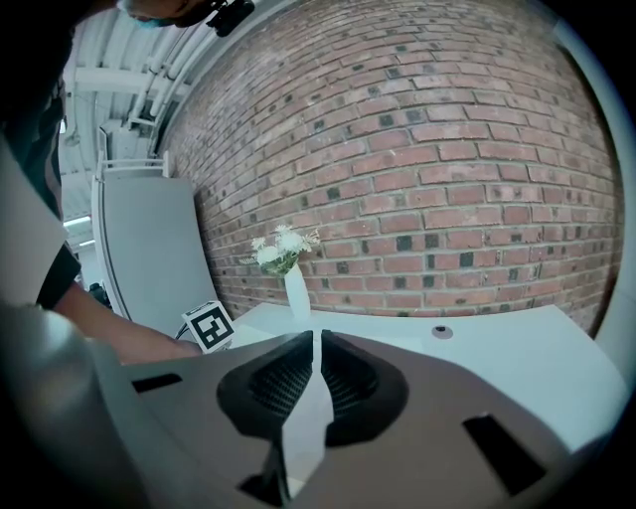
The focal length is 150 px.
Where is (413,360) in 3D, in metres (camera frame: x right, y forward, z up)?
(0.049, 0.060, -0.053)

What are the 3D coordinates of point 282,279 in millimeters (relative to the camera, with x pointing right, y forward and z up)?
(-145, 602, -94)

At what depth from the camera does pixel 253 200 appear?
0.566m

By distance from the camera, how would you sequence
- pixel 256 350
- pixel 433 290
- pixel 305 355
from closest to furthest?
pixel 256 350 < pixel 305 355 < pixel 433 290

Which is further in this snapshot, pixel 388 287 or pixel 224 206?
pixel 224 206

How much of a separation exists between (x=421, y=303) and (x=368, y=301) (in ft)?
0.549

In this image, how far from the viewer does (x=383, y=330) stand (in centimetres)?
38.3

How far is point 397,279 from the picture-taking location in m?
0.409

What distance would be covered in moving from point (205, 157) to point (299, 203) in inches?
28.98

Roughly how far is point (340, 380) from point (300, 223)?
0.472m

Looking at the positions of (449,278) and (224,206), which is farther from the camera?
(224,206)

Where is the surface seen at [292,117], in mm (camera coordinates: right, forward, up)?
(-89, 408, 484)

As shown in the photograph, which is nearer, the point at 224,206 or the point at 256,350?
the point at 256,350

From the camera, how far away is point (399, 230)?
37.6cm

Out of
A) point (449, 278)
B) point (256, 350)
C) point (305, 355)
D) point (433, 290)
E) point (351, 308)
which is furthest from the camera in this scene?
point (351, 308)

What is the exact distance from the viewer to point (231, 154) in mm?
563

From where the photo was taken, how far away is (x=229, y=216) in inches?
25.93

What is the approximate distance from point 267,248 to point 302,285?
0.180 m

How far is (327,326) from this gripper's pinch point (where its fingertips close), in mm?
388

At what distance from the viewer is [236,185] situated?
1.941 feet

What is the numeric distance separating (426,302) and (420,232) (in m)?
0.212

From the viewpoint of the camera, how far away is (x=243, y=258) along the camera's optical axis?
0.681 meters

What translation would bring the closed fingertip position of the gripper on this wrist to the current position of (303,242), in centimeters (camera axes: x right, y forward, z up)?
(-3.5, 32.1, 9.6)

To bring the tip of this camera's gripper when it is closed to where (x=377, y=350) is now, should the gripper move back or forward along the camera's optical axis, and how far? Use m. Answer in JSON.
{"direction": "back", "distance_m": 0.031}

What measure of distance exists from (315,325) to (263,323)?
0.205m

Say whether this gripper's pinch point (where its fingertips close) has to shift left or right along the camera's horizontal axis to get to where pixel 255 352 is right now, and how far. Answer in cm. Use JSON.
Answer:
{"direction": "left", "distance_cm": 2.8}

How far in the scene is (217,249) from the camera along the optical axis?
77.5 cm
